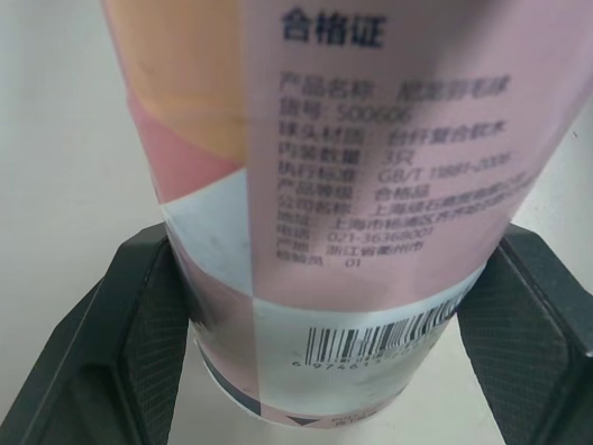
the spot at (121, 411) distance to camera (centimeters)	6
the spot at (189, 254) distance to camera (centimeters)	6
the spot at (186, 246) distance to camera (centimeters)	6
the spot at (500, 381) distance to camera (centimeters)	7
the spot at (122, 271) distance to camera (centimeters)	7
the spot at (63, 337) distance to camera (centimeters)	6
